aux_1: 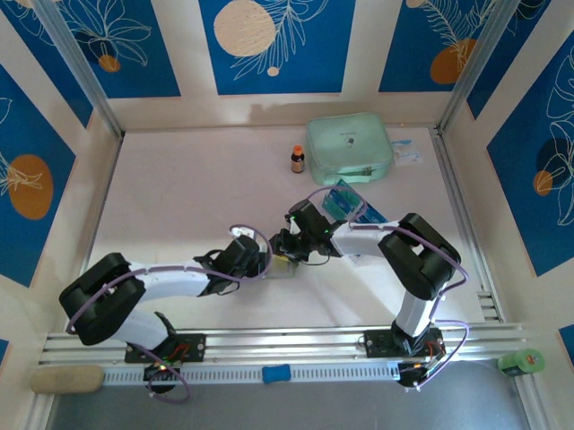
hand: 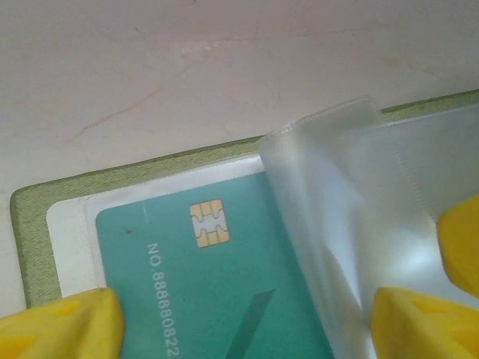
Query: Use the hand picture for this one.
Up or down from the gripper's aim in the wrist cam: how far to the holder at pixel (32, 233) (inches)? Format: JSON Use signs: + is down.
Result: {"down_in": -0.5}
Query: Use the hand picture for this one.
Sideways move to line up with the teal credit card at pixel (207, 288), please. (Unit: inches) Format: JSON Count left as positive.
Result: {"left_in": 0.4}
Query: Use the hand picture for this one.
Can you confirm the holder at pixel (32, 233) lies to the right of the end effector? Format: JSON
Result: {"result": false}
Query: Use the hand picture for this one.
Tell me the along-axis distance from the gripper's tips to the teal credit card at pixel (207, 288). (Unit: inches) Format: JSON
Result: {"result_in": 0.4}
